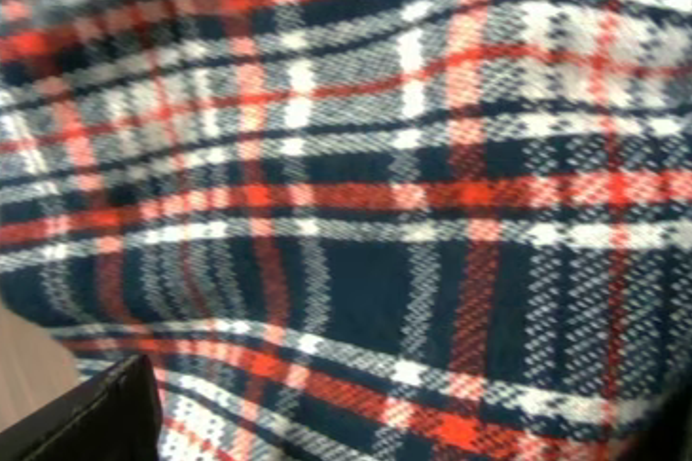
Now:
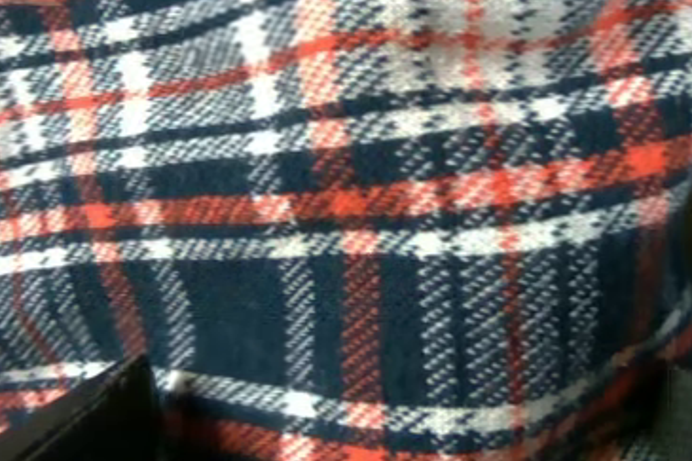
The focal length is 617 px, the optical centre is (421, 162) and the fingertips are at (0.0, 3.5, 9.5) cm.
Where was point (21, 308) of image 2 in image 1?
[186, 271]
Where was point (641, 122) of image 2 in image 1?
out of view
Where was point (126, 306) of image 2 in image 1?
[274, 275]
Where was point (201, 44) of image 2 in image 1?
[363, 54]
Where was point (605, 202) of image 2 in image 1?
out of view
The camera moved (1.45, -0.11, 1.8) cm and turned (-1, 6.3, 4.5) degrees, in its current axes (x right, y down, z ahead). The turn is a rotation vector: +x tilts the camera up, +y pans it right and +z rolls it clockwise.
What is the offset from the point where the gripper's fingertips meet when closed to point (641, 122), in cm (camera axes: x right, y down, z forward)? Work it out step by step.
Match in image 1: out of view, so can't triangulate
Depth by eye ≈ 7.9 cm
Right of the camera = (x - centre x) · depth / focal length = (641 - 421) · 7.9 / 617 = 2.8 cm
Down from the camera = (y - centre y) · depth / focal length = (122 - 162) · 7.9 / 617 = -0.5 cm
Offset = (right, down, depth) - fingertips = (2.8, -0.5, 7.9) - (0.0, 3.5, 9.5) = (2.8, -4.0, -1.6) cm
Would closing now pinch that exact spot? no
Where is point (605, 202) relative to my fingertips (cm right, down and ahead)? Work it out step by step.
Match in image 1: out of view, so can't triangulate
Depth by eye ≈ 7.9 cm
Right of the camera = (x - centre x) · depth / focal length = (605 - 421) · 7.9 / 617 = 2.4 cm
Down from the camera = (y - centre y) · depth / focal length = (202 - 162) · 7.9 / 617 = 0.5 cm
Offset = (right, down, depth) - fingertips = (2.4, 0.5, 7.9) - (0.0, 3.5, 9.5) = (2.4, -3.0, -1.6) cm
Would closing now pinch that exact spot? no
